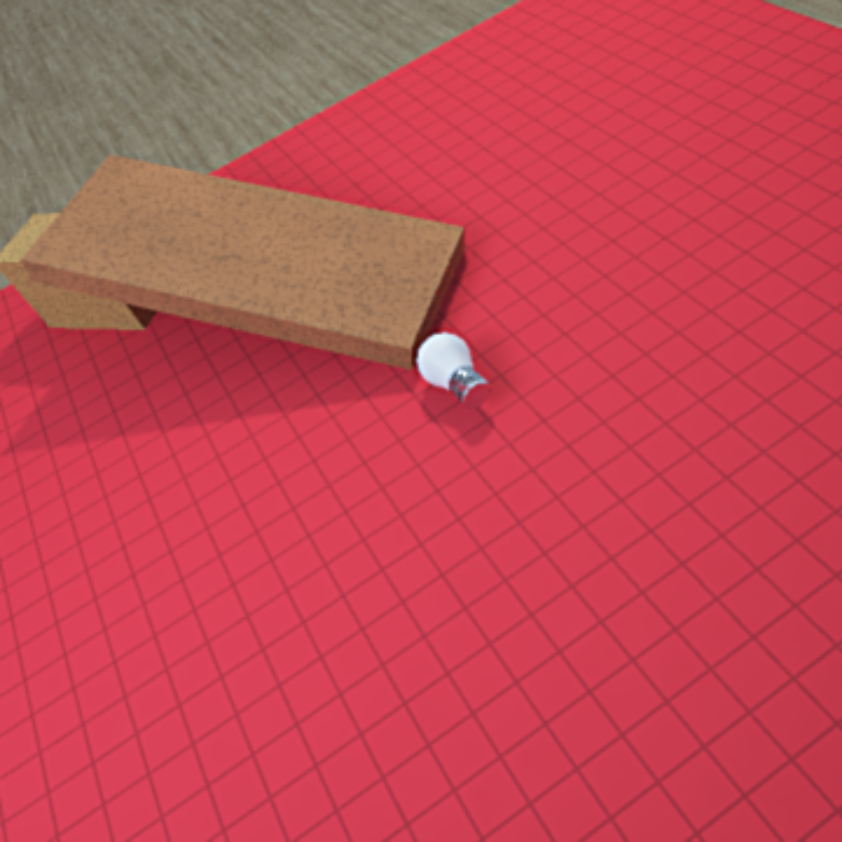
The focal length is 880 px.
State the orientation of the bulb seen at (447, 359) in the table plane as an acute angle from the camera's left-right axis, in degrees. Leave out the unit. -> 61
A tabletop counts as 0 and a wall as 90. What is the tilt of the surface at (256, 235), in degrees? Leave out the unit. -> 16
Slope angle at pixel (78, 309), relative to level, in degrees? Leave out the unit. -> 90
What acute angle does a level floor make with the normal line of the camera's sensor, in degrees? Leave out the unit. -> 46
